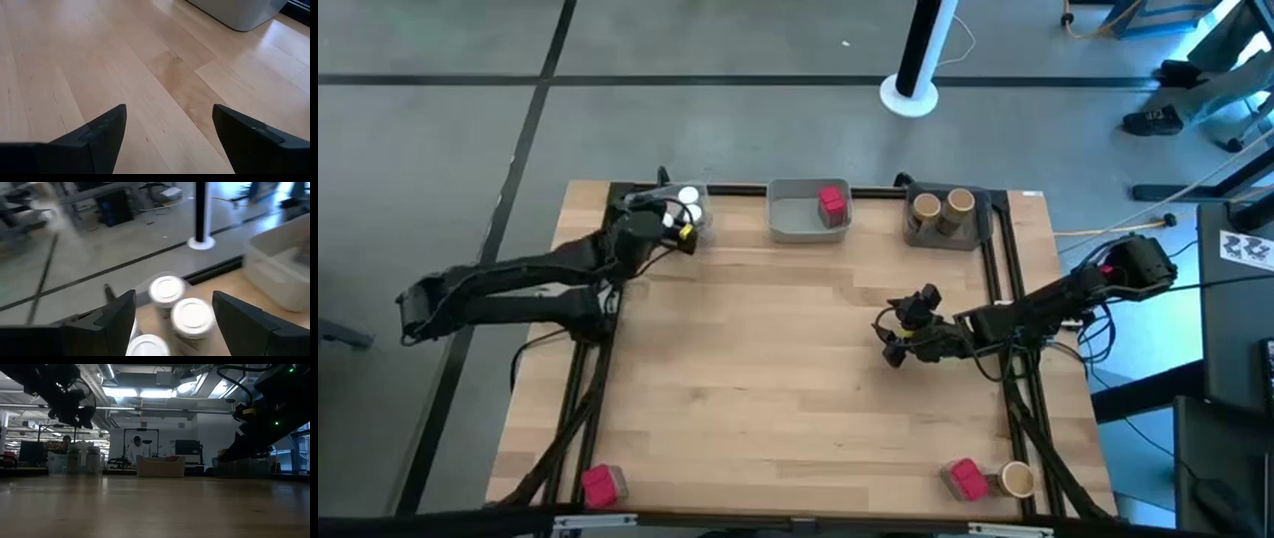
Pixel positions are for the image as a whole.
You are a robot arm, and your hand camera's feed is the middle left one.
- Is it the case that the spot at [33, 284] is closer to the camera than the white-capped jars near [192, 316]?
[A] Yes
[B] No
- [B] No
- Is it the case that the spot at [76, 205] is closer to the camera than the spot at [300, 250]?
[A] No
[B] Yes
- [A] No
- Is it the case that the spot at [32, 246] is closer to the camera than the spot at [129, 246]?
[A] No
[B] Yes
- [A] No
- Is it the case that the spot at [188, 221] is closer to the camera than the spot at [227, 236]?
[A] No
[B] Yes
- [A] No
